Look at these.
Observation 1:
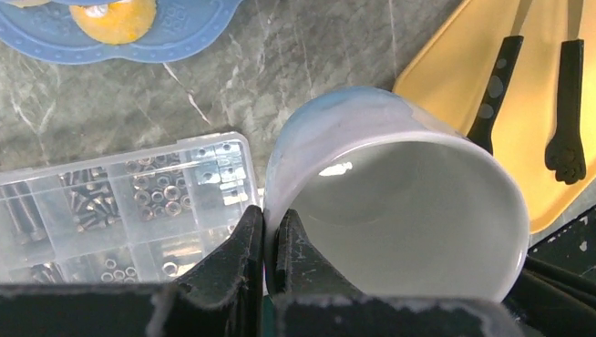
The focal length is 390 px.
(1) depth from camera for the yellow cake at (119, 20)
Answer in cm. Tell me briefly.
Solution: Approximately 25 cm.
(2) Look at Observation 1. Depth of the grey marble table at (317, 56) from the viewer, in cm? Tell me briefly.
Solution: I'd estimate 32 cm.
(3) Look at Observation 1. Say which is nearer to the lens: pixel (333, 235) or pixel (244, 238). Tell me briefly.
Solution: That would be pixel (244, 238).
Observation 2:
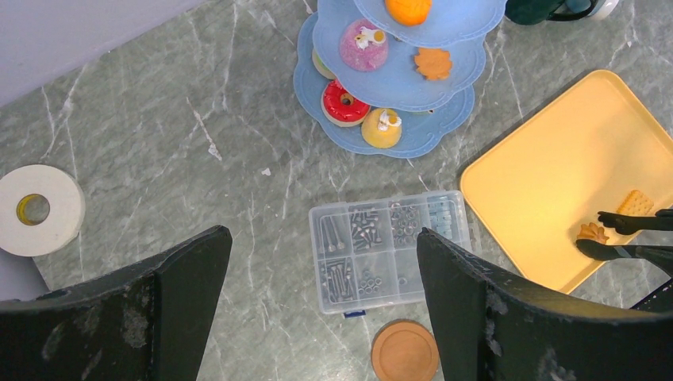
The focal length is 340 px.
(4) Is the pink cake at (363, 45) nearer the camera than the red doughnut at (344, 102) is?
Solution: yep
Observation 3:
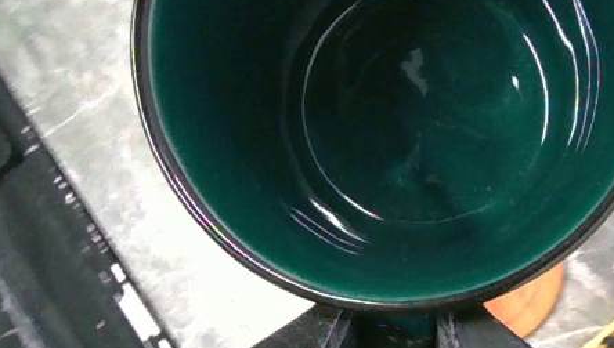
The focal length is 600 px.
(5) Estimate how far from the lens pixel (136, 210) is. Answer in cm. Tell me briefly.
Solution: Somewhere near 38 cm.
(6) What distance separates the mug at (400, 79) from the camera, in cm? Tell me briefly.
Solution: About 16 cm.
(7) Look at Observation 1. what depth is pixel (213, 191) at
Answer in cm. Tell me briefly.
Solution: Roughly 29 cm.
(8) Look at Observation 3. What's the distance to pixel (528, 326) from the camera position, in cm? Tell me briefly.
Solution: Approximately 29 cm.
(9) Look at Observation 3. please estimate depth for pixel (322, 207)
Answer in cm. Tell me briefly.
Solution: Around 16 cm.
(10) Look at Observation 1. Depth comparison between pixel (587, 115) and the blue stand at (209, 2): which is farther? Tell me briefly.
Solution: It's pixel (587, 115).
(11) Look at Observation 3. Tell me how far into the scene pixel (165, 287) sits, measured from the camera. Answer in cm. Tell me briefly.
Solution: Roughly 36 cm from the viewpoint.
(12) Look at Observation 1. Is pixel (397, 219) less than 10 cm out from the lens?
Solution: nope
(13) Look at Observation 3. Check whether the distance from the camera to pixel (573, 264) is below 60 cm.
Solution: yep
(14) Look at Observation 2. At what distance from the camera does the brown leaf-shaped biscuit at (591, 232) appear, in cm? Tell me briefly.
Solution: The brown leaf-shaped biscuit at (591, 232) sits about 46 cm away.
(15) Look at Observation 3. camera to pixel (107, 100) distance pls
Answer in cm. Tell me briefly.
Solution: Estimated at 39 cm.
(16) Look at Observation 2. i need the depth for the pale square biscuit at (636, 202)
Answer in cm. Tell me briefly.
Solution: Approximately 49 cm.
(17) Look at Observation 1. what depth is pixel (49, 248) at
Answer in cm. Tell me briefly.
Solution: Pixel (49, 248) sits about 28 cm away.
